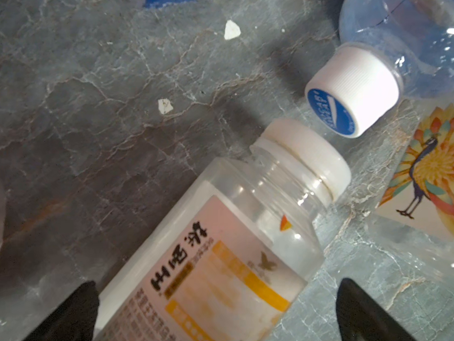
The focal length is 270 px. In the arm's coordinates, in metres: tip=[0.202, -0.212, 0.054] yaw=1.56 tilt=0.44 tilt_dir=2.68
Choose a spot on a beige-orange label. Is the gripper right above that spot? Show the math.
Beige-orange label: at (235, 235)
Spot straight below the gripper: (214, 298)
Gap right in the picture ≈ 0.005 m
Gap up in the picture ≈ 0.023 m
Picture right, in the arm's axes = (cos(yaw), sin(yaw)) = (cos(1.56), sin(1.56)) = (0.011, 1.000)
Picture up, in the arm's axes = (-sin(yaw), cos(yaw)) = (-1.000, 0.011)
Move = gap right × picture right + gap up × picture up = 0.005 × (0.011, 1.000) + 0.023 × (-1.000, 0.011) = (-0.023, 0.005) m
Target = tip + move = (0.202, -0.212) + (-0.023, 0.005) = (0.179, -0.207) m
Length of the move = √((-0.023)² + 0.005²) = 0.024 m
Lined up (within 0.02 m)? 0.024 ≥ 0.02, so no
